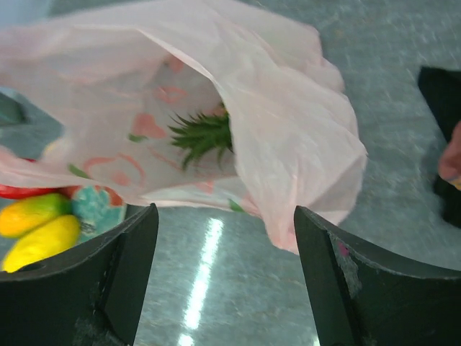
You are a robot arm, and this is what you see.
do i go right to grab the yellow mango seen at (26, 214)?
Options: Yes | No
No
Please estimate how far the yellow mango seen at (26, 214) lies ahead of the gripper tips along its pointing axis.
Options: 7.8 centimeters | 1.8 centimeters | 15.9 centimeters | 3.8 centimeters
15.9 centimeters
